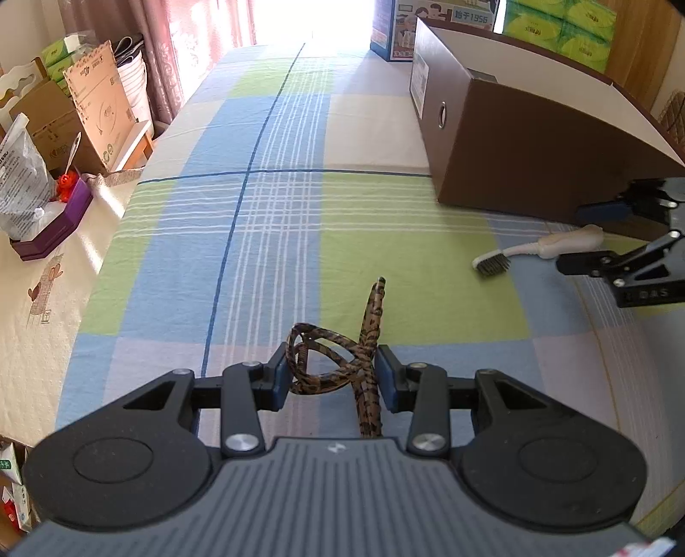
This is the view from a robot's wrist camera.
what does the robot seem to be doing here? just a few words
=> gripping a spotted twisted hair accessory
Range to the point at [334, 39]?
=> about 21.6 inches
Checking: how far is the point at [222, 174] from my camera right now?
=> about 11.3 inches
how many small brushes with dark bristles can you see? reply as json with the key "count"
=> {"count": 1}
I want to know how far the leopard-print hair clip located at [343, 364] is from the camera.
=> about 5.9 inches
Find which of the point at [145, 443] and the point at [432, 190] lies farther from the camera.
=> the point at [432, 190]
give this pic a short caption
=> robot grippers at work over a checked cloth
